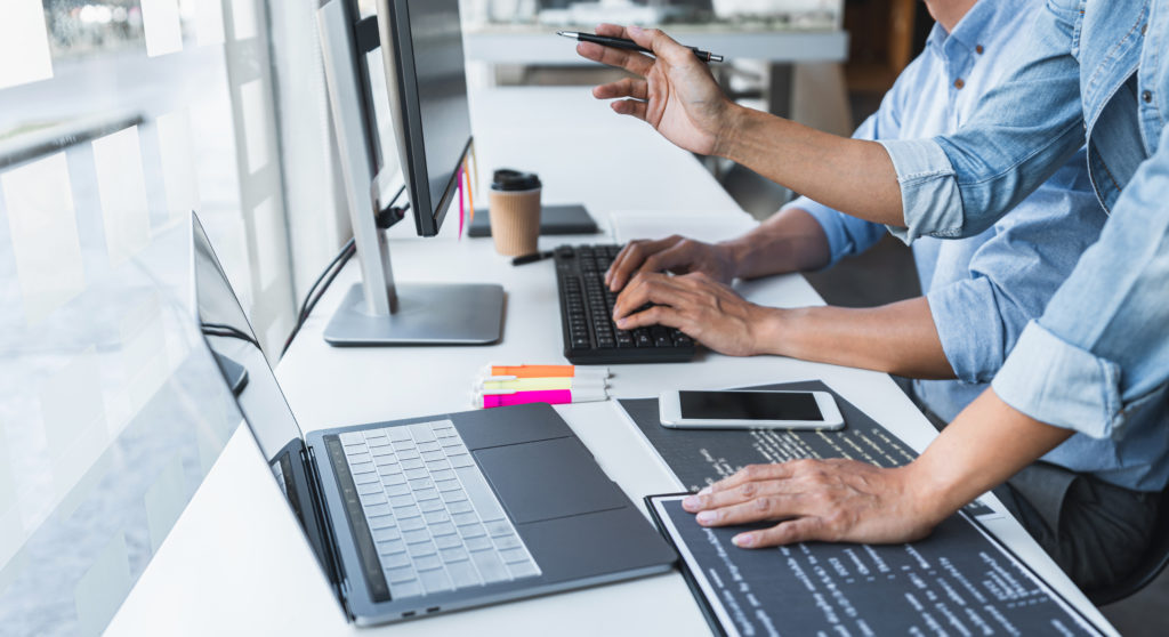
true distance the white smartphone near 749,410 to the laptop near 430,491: 271 millimeters
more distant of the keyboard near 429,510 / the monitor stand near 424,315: the monitor stand
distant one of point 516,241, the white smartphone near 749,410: point 516,241
